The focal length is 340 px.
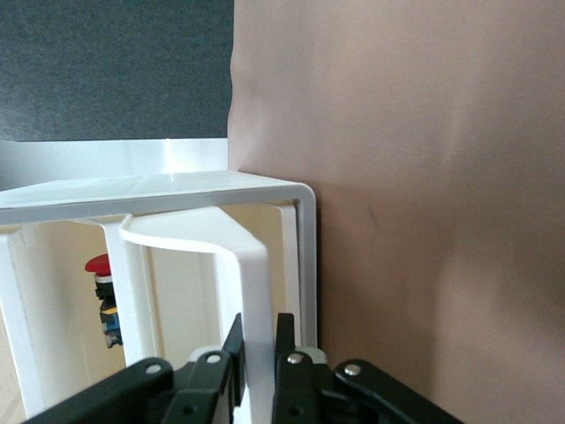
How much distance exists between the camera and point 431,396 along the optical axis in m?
0.172

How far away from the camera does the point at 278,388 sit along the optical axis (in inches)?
3.87

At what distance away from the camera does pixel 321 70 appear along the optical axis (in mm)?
263

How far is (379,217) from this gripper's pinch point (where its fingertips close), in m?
0.099

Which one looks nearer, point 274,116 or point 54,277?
point 54,277

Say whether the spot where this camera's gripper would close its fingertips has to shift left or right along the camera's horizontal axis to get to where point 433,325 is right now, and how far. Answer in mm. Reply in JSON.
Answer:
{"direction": "right", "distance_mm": 83}

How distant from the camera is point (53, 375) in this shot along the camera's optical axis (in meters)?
0.260

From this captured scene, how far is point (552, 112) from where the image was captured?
0.354 feet

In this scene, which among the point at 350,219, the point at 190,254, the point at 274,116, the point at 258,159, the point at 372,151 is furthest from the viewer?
the point at 258,159

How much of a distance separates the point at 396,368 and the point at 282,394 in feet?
0.430

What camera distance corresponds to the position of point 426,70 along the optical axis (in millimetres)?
159

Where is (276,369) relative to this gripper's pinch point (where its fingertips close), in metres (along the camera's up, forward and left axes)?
(0.005, -0.039, -0.007)

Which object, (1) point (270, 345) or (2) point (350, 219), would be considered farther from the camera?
(2) point (350, 219)

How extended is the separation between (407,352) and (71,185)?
0.356 m

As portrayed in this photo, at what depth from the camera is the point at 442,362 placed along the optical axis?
0.163m

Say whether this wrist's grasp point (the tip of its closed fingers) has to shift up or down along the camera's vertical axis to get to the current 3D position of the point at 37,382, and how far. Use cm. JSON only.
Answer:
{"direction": "down", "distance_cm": 5.6}

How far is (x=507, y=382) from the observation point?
0.428 ft

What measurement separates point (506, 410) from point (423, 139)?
0.118 meters

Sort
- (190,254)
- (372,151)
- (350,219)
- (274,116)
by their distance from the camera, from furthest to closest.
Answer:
(274,116) > (190,254) > (350,219) > (372,151)

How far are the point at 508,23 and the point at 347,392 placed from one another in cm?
13.7

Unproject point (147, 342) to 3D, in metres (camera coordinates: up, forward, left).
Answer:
(-0.097, 0.260, 0.105)

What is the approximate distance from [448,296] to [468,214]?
0.040 metres

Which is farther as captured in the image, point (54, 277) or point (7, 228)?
point (54, 277)

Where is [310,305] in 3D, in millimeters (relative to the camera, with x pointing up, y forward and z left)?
(-78, 299, -22)

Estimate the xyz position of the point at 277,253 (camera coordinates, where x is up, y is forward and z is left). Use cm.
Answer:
(-3.3, 30.2, 0.7)

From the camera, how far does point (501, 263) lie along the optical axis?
129 mm

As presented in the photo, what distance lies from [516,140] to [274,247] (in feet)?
0.688
